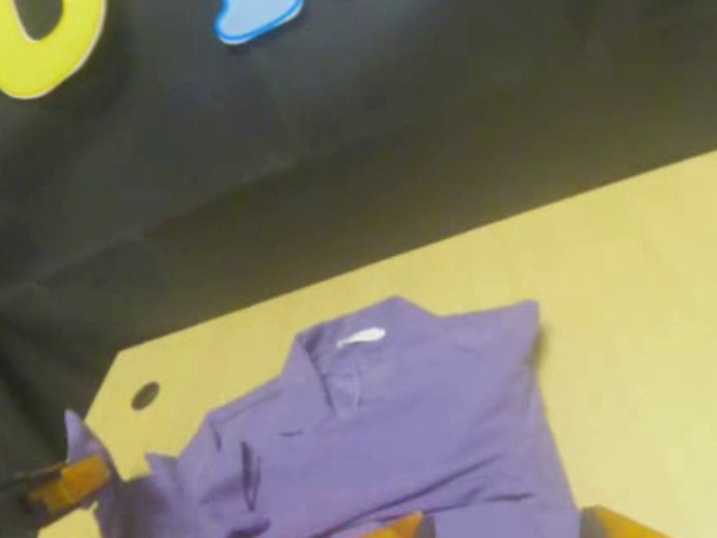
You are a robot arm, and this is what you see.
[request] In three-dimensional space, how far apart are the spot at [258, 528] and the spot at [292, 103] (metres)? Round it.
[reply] 0.49
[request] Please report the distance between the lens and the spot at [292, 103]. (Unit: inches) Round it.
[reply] 23
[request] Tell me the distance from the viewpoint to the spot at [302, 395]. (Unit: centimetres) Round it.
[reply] 54
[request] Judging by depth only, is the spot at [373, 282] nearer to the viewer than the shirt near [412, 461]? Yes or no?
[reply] No.
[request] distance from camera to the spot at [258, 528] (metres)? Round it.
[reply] 0.39
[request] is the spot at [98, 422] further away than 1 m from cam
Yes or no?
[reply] No.
